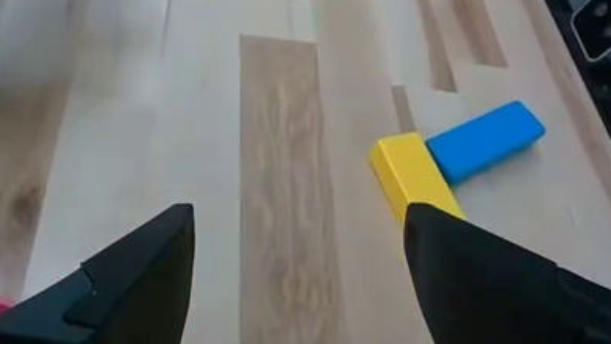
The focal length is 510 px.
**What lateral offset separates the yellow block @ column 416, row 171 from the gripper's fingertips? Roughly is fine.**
right: 3 in

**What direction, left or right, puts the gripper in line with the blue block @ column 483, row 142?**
right

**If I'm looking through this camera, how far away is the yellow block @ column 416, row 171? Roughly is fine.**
approx. 10 in

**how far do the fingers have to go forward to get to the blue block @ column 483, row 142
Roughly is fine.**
approx. 6 in

